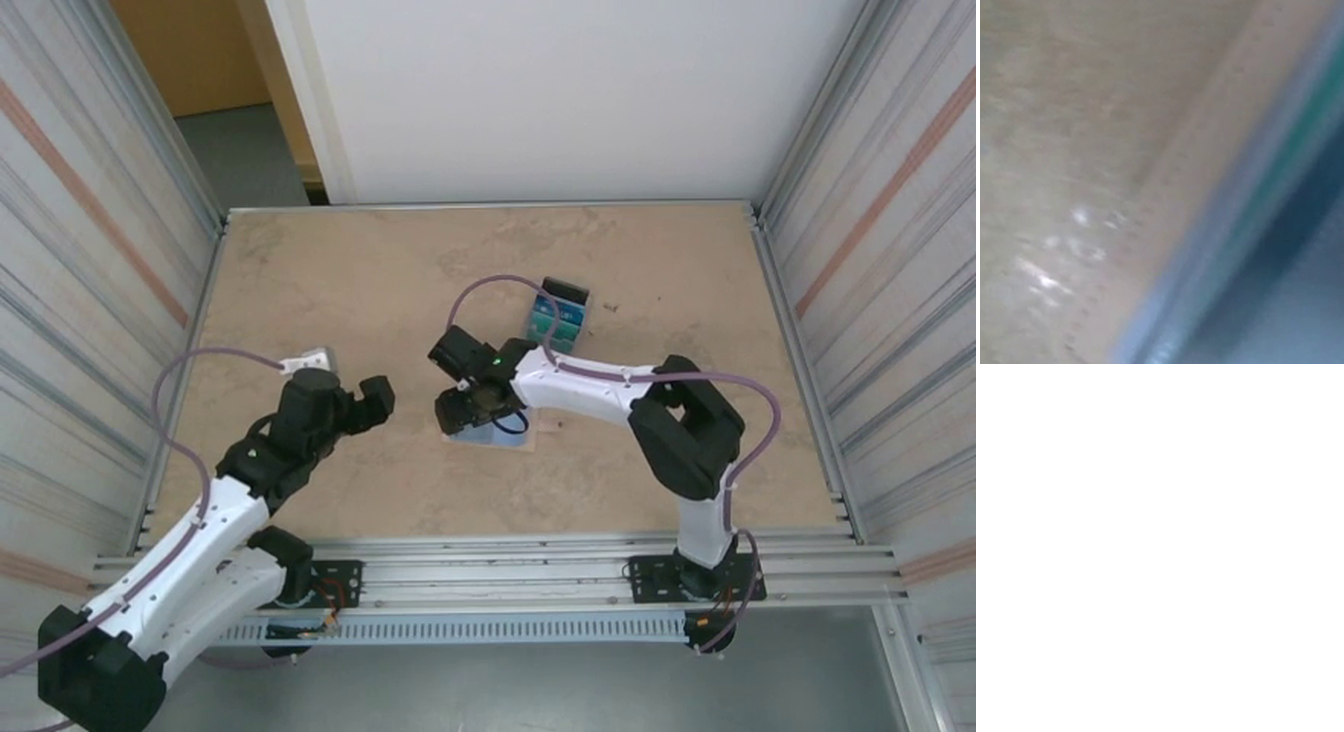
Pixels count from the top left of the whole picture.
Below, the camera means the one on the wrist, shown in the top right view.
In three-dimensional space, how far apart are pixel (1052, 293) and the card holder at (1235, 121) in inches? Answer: 2.0 inches
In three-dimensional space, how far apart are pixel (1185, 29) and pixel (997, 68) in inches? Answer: 1.5 inches
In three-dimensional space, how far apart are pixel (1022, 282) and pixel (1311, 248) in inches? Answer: 2.4 inches
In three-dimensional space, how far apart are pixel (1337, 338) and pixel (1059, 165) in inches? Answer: 2.4 inches
